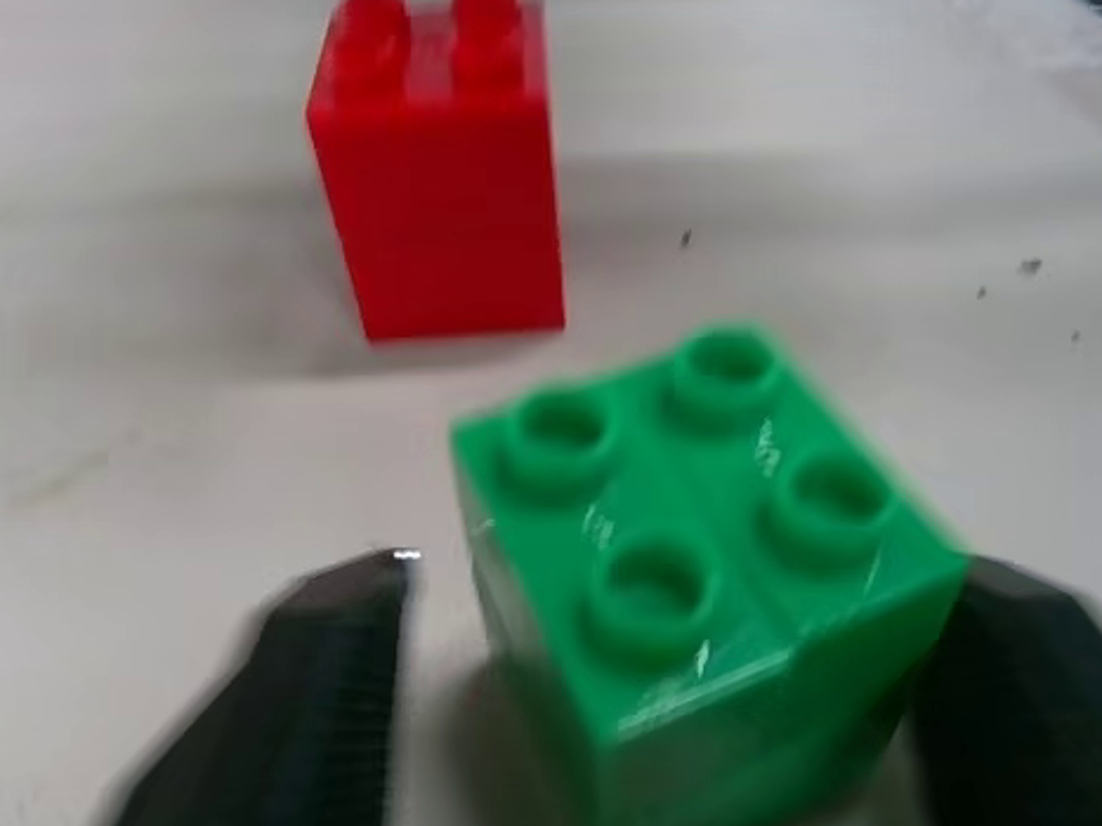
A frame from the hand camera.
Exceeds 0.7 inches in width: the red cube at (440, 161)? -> yep
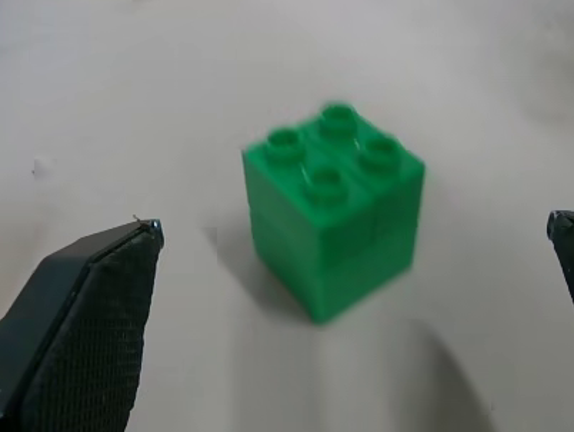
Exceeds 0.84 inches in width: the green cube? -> yep
